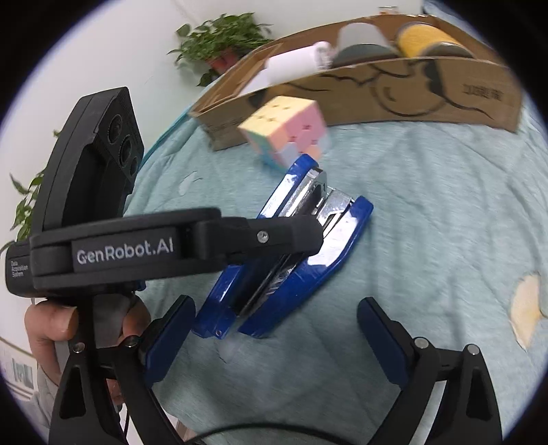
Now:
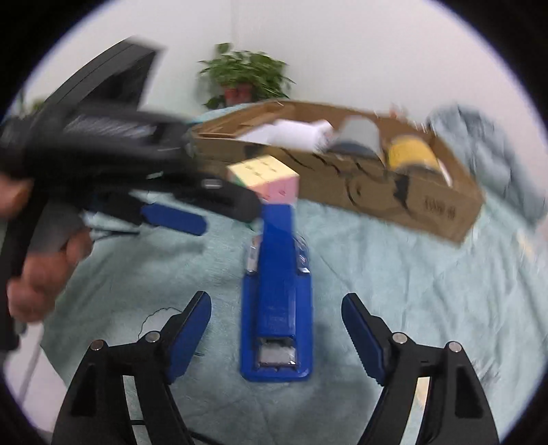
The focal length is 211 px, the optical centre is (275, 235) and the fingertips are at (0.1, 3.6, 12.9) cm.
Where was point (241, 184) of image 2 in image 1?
[259, 137]
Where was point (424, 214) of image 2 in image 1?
[468, 102]
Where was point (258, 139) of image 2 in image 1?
[258, 86]
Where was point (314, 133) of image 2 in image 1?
[313, 54]
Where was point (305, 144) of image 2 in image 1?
[308, 69]
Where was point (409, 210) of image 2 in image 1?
[451, 101]
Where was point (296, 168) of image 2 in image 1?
[309, 96]
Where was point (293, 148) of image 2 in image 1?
[297, 77]
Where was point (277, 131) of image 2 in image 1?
[274, 69]
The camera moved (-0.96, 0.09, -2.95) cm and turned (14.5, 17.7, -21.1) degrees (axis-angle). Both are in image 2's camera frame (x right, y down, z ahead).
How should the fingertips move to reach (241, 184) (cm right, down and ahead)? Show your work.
Match in image 1: (259, 137)
Lens distortion: too large to triangulate
Depth ≈ 19.6 cm
Right of the camera ≈ -3.3 cm
Down from the camera ≈ -4.9 cm
Offset = (right, down, depth) − fingertips = (-3.3, -4.9, 19.6) − (0.1, 3.6, 12.9) = (-3.4, -8.5, 6.7) cm
Is that point where the fingertips would close? no
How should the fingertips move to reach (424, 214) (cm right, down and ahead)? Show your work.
Match in image 1: (468, 102)
Lens distortion: too large to triangulate
Depth ≈ 19.0 cm
Right of the camera ≈ 16.4 cm
Down from the camera ≈ -2.3 cm
Offset = (right, down, depth) − fingertips = (16.4, -2.3, 19.0) − (0.1, 3.6, 12.9) = (16.3, -5.9, 6.1) cm
Is that point where the fingertips would close? no
